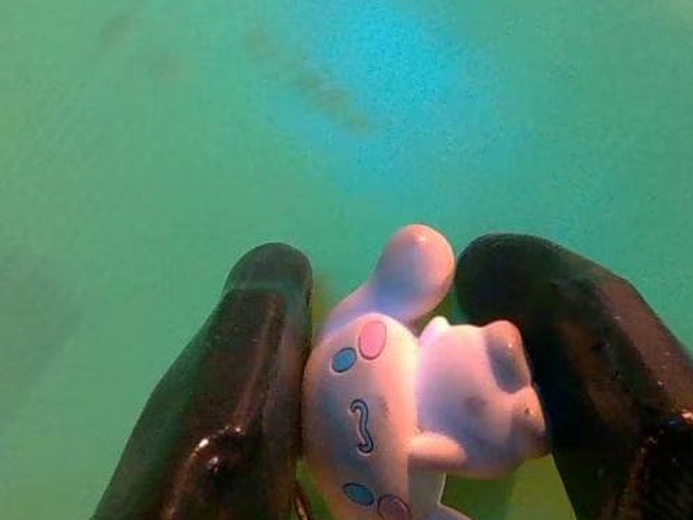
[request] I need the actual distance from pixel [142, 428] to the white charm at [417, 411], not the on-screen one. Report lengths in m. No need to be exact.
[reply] 0.04 m
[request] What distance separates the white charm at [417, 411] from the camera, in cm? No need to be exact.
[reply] 8 cm
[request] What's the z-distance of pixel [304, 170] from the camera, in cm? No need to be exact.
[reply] 12 cm
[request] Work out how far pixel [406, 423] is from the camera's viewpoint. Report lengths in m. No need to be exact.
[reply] 0.08 m
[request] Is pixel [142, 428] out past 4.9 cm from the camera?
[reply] yes
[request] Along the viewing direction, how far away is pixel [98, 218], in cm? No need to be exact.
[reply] 12 cm
